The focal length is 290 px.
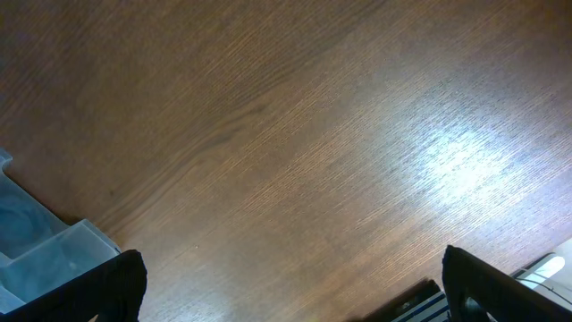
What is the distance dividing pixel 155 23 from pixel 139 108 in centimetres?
9.1

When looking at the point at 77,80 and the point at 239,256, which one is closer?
the point at 77,80

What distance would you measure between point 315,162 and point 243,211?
4.20 inches

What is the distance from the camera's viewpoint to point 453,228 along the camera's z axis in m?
0.36

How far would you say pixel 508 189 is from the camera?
1.145ft

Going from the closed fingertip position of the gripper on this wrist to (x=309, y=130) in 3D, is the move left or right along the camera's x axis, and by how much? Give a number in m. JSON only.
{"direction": "right", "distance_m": 0.030}

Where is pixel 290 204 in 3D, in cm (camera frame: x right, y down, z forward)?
(0.8, 5.4, 35.2)

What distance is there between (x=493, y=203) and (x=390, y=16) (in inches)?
10.13

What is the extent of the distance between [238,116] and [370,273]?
26.3 cm

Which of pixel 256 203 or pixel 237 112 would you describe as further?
pixel 256 203

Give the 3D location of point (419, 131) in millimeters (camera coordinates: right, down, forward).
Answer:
(155, -32, 328)

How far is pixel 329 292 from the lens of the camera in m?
0.39

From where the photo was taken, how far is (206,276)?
0.38 meters

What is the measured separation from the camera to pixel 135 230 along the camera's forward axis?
1.185 feet

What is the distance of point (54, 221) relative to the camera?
0.35 m

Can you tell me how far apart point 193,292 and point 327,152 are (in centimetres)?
25.9

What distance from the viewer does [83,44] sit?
30.1 cm

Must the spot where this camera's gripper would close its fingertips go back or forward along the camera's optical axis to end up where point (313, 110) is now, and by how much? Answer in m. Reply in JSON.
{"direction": "forward", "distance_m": 0.226}

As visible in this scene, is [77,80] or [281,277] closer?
[77,80]

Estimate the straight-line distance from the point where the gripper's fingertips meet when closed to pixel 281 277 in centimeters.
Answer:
31.1

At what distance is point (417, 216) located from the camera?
35.8 cm

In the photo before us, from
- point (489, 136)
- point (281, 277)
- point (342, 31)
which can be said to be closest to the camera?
point (342, 31)

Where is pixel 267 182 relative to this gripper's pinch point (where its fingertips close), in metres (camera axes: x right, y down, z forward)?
(-0.018, -0.009, 0.249)

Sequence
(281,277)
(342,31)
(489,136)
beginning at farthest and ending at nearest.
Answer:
(281,277) → (489,136) → (342,31)

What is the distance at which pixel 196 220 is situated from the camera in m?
0.36

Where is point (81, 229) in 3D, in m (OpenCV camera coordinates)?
(-0.250, 0.086, 0.357)

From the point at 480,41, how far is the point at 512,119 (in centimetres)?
9.7
